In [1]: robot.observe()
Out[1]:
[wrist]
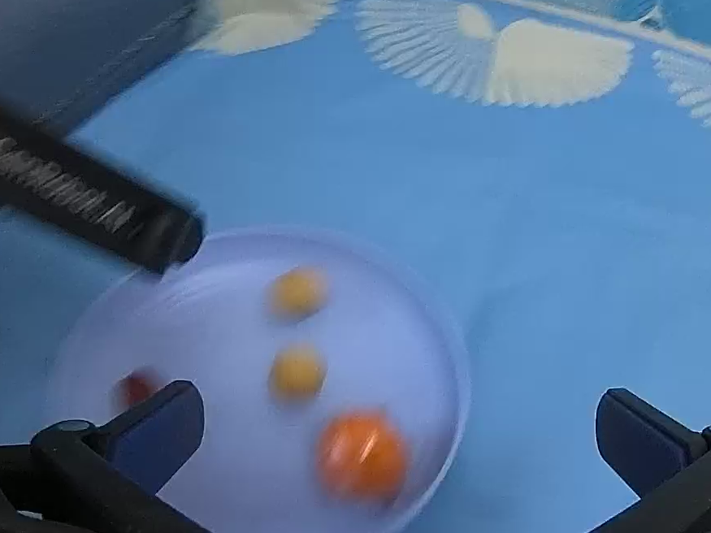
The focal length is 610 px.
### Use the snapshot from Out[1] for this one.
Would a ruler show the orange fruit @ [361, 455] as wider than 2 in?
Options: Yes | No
No

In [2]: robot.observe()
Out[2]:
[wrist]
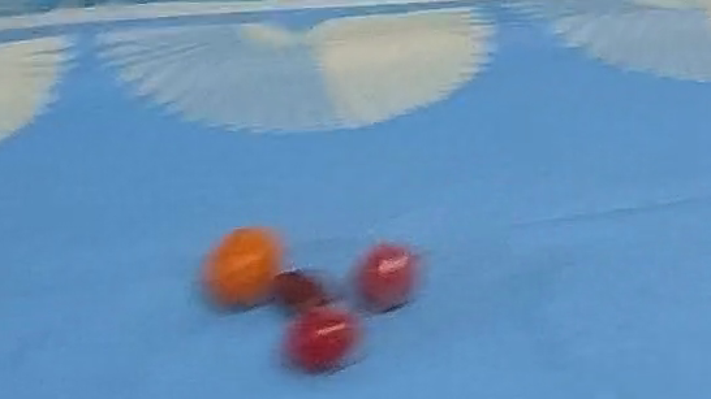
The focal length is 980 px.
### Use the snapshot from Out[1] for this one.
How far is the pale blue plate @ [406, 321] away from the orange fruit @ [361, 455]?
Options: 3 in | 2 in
3 in

